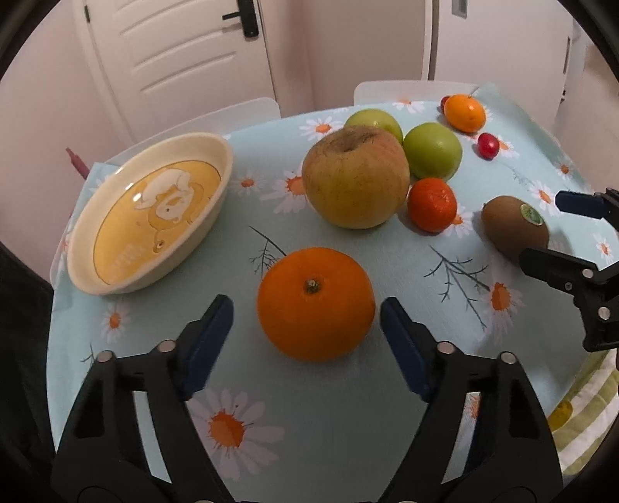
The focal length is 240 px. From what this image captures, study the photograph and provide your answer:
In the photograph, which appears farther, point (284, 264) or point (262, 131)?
point (262, 131)

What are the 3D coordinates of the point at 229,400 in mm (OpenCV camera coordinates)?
(-44, 92, 106)

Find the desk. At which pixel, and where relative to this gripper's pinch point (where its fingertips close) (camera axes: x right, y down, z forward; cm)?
(341, 418), offset (1.7, 5.9, -3.4)

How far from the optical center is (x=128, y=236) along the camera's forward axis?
0.183 metres

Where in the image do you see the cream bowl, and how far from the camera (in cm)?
(216, 201), 15.2 cm

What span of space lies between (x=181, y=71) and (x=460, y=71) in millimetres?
1056

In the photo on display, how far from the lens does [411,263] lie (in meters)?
0.147

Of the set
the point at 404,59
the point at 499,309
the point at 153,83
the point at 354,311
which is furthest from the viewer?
the point at 153,83

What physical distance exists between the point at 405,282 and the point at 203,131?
0.281 meters

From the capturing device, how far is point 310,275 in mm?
102

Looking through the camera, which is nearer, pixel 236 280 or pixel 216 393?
pixel 216 393

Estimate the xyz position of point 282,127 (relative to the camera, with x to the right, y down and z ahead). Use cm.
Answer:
(-3.2, -13.5, 27.1)

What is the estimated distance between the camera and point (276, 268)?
0.110m

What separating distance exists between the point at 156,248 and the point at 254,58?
104.7cm

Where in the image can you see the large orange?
[315, 303]

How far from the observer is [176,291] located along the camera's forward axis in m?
0.152

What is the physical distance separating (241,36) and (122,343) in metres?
1.125

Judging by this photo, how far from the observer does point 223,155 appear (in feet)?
0.656

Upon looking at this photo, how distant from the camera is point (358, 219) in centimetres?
13.9

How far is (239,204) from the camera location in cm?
19.8
